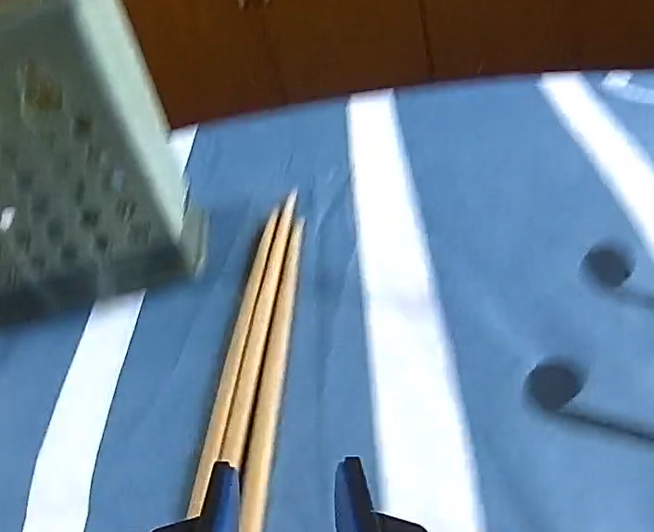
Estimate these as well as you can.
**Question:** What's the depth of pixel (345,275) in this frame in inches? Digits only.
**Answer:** 9.7

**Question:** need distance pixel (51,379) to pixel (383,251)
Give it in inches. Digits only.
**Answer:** 6.3

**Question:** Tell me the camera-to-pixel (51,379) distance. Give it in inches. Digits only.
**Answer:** 9.1

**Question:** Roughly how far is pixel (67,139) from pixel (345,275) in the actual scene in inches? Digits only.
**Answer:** 5.1

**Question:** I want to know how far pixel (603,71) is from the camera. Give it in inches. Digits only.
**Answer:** 54.9

